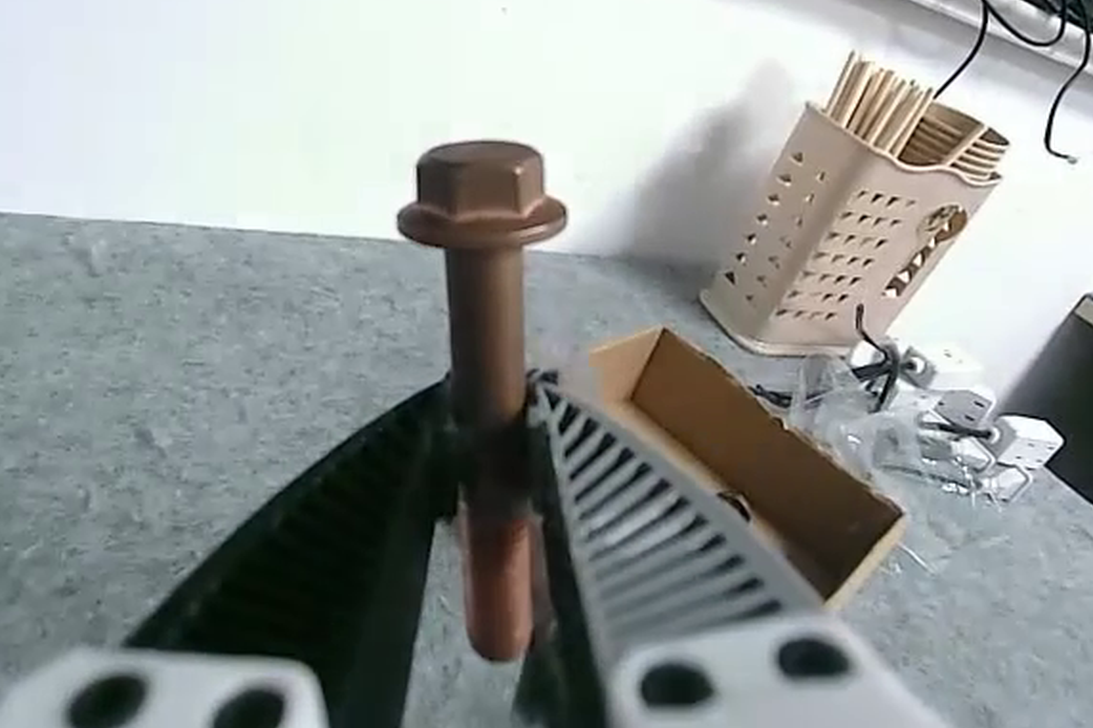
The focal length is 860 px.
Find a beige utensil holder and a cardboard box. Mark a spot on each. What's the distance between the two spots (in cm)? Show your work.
Beige utensil holder: at (849, 228), depth ≈ 54.1 cm
Cardboard box: at (662, 388), depth ≈ 45.5 cm
Offset across the image ≈ 15.9 cm
Depth offset = 54.1 - 45.5 = 8.6 cm
Distance = √(offset across the image² + depth offset²) = √(15.9² + 8.6²) = 18.1 cm
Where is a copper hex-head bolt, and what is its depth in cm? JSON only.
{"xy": [484, 207], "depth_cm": 10.4}
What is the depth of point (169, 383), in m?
0.356
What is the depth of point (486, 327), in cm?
10.9
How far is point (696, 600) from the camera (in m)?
0.081
